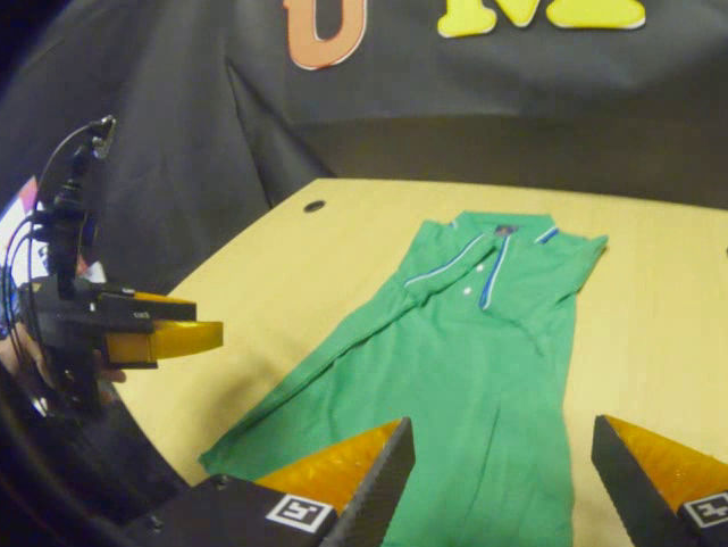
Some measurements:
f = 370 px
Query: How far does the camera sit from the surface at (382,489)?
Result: 11 centimeters.
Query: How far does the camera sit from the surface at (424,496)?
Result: 26 centimeters.
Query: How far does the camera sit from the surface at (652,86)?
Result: 33 centimeters.
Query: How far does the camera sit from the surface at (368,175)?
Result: 86 centimeters.
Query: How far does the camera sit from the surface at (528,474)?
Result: 24 centimeters.
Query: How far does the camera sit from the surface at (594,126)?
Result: 45 centimeters.
